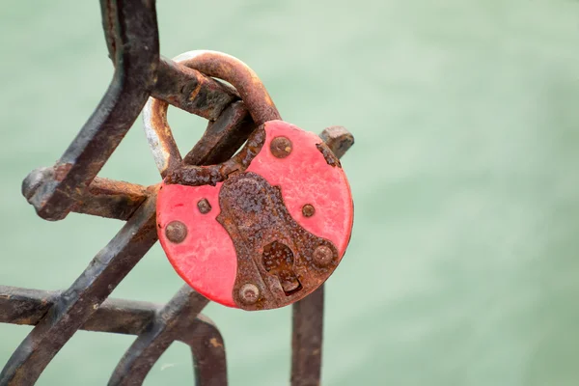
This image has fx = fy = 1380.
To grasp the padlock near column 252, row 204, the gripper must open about 6.3 cm.
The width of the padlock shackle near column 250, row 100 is 4.6 cm.
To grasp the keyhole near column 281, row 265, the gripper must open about 0.9 cm.
